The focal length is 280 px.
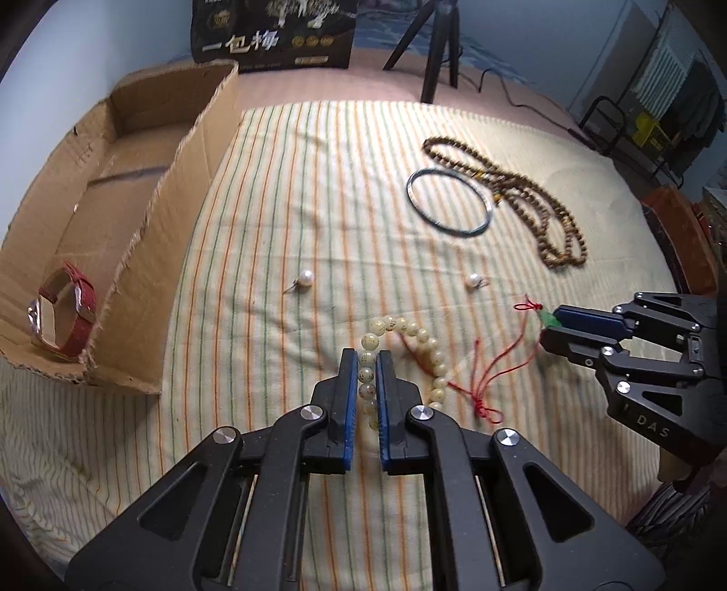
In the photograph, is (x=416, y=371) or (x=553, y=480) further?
(x=416, y=371)

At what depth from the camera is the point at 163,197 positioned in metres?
0.102

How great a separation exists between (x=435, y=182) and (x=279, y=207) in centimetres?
12.2

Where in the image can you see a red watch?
(64,314)

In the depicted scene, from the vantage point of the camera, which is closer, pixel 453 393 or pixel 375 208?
pixel 453 393

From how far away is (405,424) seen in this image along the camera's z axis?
0.254ft

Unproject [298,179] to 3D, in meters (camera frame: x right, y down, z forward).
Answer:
(-0.048, -0.079, 0.191)

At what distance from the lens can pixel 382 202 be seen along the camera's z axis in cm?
19.0

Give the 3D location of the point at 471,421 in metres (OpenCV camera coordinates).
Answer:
(0.059, 0.074, 0.133)

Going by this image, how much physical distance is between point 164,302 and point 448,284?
0.165 metres

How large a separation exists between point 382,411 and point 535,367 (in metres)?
0.125

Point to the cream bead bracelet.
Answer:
(411, 359)

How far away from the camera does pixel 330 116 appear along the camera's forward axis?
0.236 metres

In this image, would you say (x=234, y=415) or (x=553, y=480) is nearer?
(x=553, y=480)

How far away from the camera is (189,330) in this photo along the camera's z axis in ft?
0.437

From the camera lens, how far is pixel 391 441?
2.80 inches

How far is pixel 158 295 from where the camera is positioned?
113mm

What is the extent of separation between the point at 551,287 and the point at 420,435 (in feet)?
0.566

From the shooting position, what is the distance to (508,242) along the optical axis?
0.193 metres
